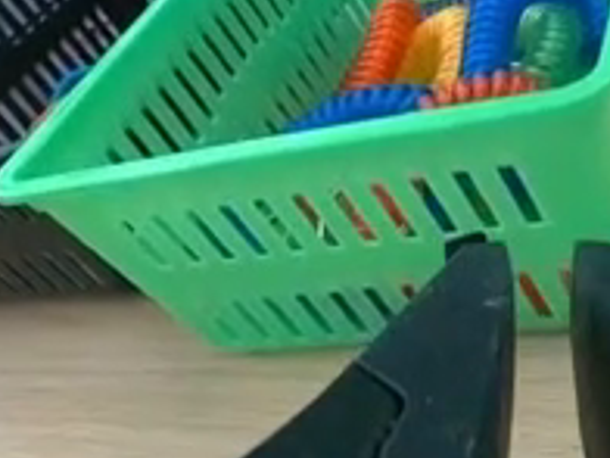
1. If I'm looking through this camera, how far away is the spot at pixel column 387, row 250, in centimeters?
17.7 cm
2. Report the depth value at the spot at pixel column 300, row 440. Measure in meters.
0.067 m
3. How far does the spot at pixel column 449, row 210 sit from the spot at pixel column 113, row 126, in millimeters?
85 mm
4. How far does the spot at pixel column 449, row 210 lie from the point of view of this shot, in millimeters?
162 mm
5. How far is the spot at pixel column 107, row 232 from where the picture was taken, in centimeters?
19.8 cm
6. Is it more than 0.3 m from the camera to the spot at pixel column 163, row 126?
no
